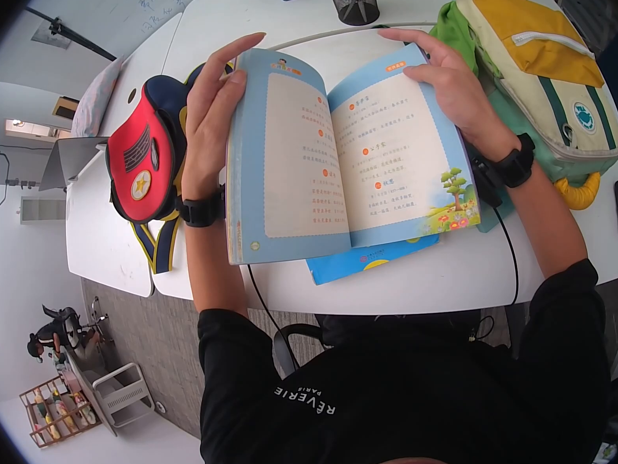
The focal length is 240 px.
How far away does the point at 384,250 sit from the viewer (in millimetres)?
295

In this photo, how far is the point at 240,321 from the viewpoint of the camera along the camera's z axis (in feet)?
1.10

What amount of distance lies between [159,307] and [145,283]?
5.012 feet

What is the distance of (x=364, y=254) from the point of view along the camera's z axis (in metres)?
0.31

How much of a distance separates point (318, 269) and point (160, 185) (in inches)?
12.27

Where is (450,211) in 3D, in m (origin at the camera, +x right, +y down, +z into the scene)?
(0.142, -0.021, 0.213)

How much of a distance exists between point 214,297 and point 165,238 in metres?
0.22

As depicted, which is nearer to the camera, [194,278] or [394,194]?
[394,194]

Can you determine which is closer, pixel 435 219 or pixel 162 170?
pixel 435 219

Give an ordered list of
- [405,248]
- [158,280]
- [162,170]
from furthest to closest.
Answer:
1. [158,280]
2. [162,170]
3. [405,248]

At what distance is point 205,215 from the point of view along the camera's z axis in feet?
0.83

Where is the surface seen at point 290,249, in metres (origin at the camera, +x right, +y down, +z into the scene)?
(-0.016, 0.015, 0.211)

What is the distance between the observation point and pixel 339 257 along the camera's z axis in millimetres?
316

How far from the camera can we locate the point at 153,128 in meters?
0.34

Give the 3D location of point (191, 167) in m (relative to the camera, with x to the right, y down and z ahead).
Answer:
(-0.115, -0.063, 0.210)

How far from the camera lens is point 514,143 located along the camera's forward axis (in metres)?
0.15

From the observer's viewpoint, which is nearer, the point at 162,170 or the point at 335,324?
the point at 162,170

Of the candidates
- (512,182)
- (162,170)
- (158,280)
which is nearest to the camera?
(512,182)

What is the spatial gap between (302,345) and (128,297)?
2015 millimetres

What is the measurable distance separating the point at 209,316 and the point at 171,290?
24.5 centimetres

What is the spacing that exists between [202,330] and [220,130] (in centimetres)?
26.8

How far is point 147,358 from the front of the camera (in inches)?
75.34

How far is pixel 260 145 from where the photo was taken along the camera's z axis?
193 mm
